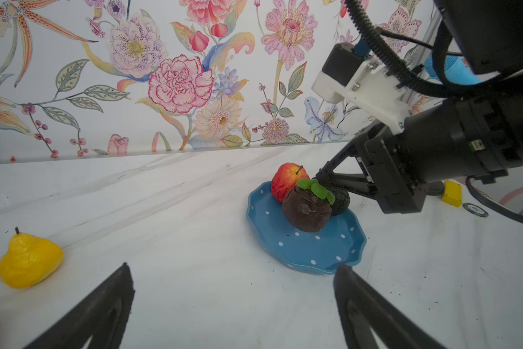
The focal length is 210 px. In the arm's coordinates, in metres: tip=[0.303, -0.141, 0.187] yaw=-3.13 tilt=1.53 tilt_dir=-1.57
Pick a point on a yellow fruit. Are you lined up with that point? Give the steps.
Yellow fruit: at (33, 257)
Where the gripper would land if it went straight down: below the picture
Error right in the picture ≈ -0.216 m
Error up in the picture ≈ 0.096 m
Picture right, in the arm's axes = (cos(yaw), sin(yaw)) = (cos(-3.13), sin(-3.13)) = (-1.000, -0.012)
Picture up, in the arm's axes = (-sin(yaw), cos(yaw)) = (0.012, -1.000)
Move = error right × picture right + error up × picture up = -0.216 × (-1.000, -0.012) + 0.096 × (0.012, -1.000) = (0.217, -0.093) m
Target = tip + move = (0.303, -0.141) + (0.217, -0.093) = (0.520, -0.234) m
Distance to move = √(0.217² + (-0.093)²) = 0.236 m
Lined up (within 0.02 m)? 0.236 ≥ 0.02, so no
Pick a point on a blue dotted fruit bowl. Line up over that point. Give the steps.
Blue dotted fruit bowl: at (311, 252)
Where the gripper would land if it went straight down: below the picture
Error right in the picture ≈ 0.134 m
Error up in the picture ≈ 0.147 m
Picture right, in the arm's axes = (cos(yaw), sin(yaw)) = (cos(-3.13), sin(-3.13)) = (-1.000, -0.012)
Picture up, in the arm's axes = (-sin(yaw), cos(yaw)) = (0.012, -1.000)
Move = error right × picture right + error up × picture up = 0.134 × (-1.000, -0.012) + 0.147 × (0.012, -1.000) = (-0.132, -0.149) m
Target = tip + move = (0.303, -0.141) + (-0.132, -0.149) = (0.171, -0.290) m
Distance to move = √((-0.132)² + (-0.149)²) = 0.199 m
Lined up before moving (within 0.02 m)? 0.199 ≥ 0.02, so no
